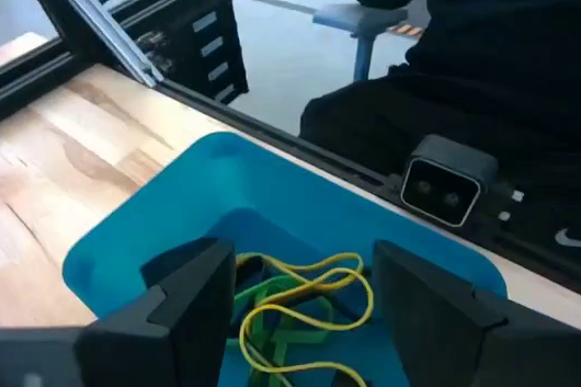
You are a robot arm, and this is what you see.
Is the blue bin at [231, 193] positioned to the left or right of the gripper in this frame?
left
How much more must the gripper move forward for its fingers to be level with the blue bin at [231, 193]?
6.0 in in the pointing direction.
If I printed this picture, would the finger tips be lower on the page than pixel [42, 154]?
Yes.
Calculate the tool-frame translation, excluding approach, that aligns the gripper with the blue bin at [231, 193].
You'd move 1.6 in to the left and 1.4 in down.
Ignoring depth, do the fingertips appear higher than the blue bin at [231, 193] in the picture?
No.
